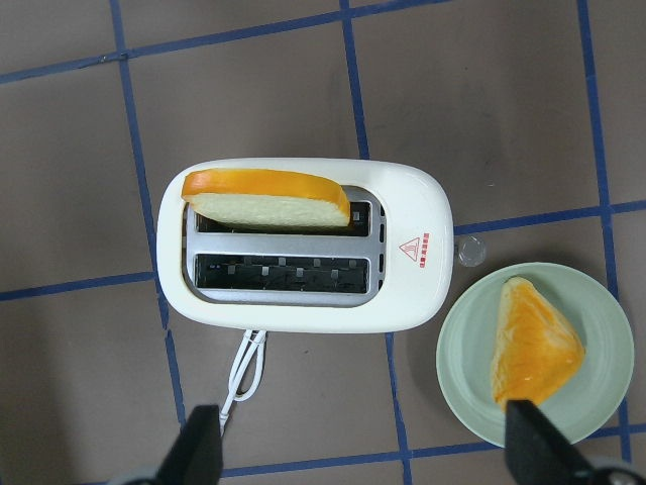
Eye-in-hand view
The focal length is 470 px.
> A lid slides in horizontally and hides the toaster only after hiding the lever. From which side of the image does it enter: left or right?
right
> Which side of the toaster, right or left from the camera's view, can a gripper come in from sideways with no risk of bumping the lever?
left
